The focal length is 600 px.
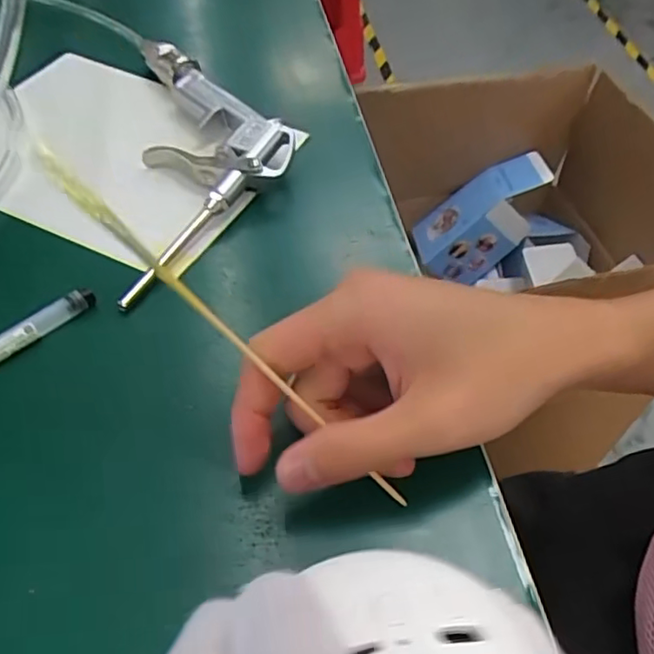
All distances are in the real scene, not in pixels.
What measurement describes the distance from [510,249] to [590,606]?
76.3cm

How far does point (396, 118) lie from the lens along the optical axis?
0.93 meters

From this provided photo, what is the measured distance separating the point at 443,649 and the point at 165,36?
2.709 feet

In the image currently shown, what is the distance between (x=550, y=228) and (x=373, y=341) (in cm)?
98.4

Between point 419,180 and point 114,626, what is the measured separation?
3.094 feet

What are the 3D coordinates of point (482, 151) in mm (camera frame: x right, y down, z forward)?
(258, -283, 1027)

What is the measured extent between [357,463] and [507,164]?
3.072ft

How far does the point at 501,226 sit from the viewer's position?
1019 mm

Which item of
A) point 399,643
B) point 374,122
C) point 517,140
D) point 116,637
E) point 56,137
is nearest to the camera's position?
point 399,643

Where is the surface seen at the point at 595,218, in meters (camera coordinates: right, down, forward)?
(0.474, -0.185, 1.075)

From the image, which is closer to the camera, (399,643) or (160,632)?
(399,643)

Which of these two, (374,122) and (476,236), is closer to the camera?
(374,122)

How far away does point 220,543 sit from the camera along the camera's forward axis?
0.719 feet

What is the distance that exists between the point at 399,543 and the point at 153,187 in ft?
0.83

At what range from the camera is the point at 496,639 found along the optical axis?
107 millimetres

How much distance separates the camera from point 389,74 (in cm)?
206.7

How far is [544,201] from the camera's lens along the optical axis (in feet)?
3.68

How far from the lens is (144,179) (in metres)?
0.37

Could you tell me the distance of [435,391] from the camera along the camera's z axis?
209 mm

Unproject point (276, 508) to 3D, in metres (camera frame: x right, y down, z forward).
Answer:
(-0.020, 0.073, 0.231)

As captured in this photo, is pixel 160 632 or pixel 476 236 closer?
pixel 160 632

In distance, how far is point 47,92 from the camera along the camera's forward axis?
42.1cm

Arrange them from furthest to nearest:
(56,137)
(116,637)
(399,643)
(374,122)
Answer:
(374,122), (56,137), (116,637), (399,643)
